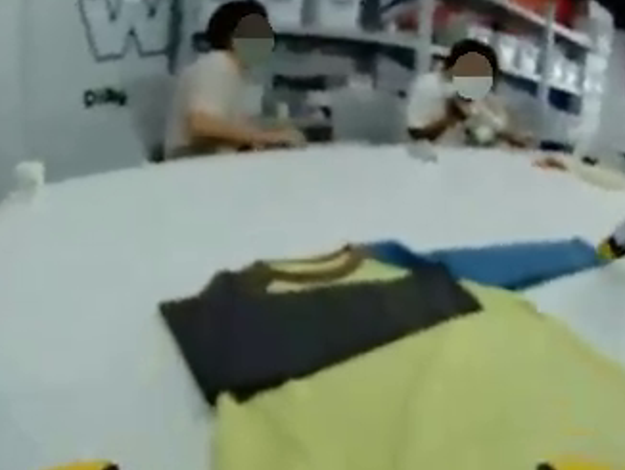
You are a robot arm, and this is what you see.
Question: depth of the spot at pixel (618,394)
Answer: Roughly 11in from the viewpoint.

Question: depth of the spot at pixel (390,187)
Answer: Roughly 33in from the viewpoint.

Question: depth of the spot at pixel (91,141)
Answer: Roughly 91in from the viewpoint.

